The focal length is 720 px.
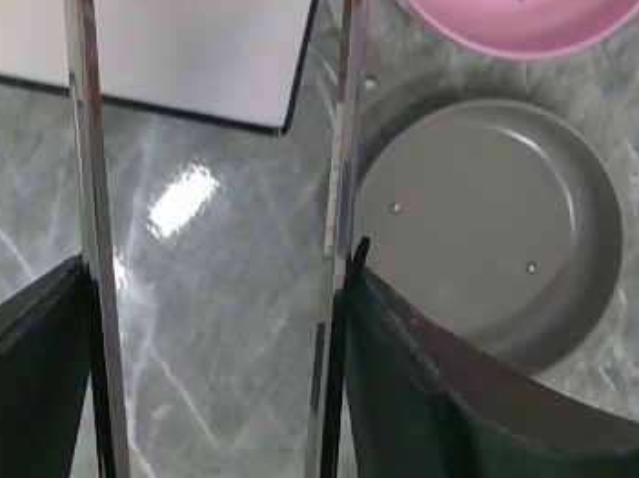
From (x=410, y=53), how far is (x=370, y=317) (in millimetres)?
181

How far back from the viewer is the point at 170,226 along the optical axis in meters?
0.268

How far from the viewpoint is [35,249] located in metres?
0.254

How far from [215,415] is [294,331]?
1.93 inches

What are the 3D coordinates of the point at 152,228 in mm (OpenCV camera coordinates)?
(-64, -4, 266)

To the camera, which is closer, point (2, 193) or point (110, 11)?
point (110, 11)

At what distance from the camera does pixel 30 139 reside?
240mm

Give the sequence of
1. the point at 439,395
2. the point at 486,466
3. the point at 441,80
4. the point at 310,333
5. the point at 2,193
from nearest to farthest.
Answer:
the point at 486,466 → the point at 439,395 → the point at 2,193 → the point at 441,80 → the point at 310,333

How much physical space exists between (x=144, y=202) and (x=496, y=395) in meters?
0.199

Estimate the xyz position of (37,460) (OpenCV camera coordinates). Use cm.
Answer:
(-4.3, 3.4, 10.7)

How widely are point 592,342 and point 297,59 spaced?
0.697 ft

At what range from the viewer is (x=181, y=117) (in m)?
0.235

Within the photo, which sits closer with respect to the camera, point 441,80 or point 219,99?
point 219,99

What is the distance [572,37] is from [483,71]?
0.042m

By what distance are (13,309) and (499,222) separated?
231 mm

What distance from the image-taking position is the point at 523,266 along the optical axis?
0.309m

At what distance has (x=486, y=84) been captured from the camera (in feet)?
0.954

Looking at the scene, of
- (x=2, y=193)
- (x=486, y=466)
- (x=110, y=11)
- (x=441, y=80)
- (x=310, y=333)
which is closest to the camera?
(x=486, y=466)

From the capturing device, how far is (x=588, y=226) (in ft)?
0.994

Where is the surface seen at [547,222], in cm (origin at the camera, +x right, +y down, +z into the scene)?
(9.4, -0.7, 30.6)

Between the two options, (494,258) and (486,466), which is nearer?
(486,466)

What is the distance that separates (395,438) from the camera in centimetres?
9.8

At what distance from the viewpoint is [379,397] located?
10.9 cm
